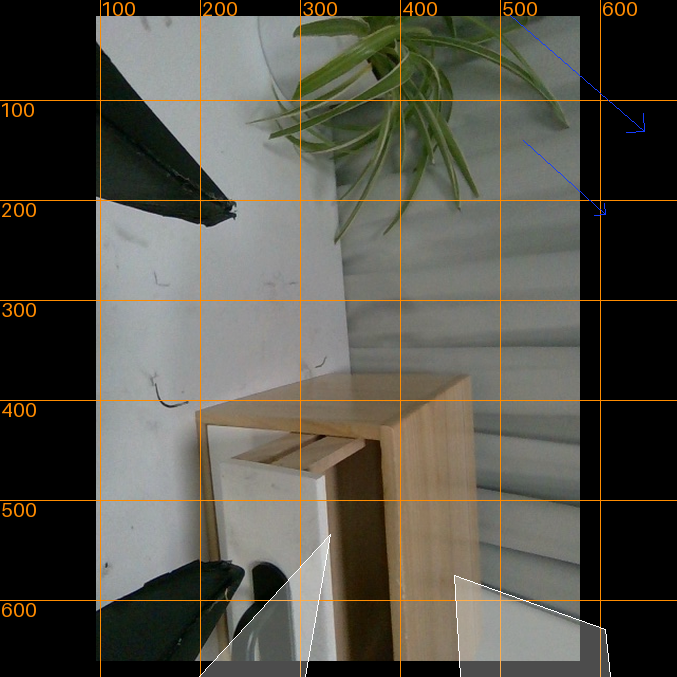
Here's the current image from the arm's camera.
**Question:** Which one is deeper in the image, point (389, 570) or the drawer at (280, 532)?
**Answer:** point (389, 570)

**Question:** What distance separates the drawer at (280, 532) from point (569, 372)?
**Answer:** 407 millimeters

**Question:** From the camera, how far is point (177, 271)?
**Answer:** 400 millimeters

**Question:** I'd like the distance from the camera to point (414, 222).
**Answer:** 604 millimeters

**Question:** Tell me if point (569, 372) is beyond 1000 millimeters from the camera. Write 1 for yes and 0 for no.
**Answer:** 0

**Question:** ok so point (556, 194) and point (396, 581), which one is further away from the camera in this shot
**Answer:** point (556, 194)

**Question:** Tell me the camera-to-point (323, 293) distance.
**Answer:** 629 millimeters

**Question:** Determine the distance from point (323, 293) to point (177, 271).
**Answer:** 264 millimeters

